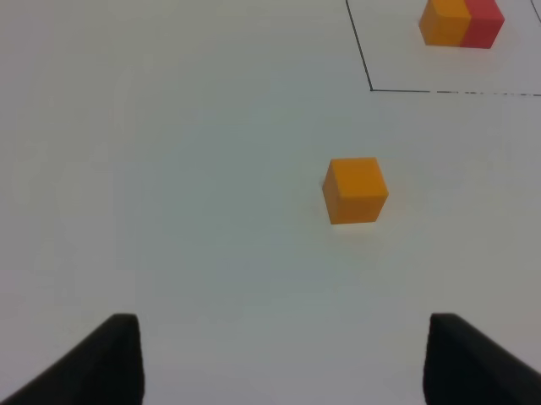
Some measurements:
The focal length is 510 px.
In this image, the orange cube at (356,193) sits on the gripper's right.
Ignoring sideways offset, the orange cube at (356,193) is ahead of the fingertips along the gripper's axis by 27.7 cm.
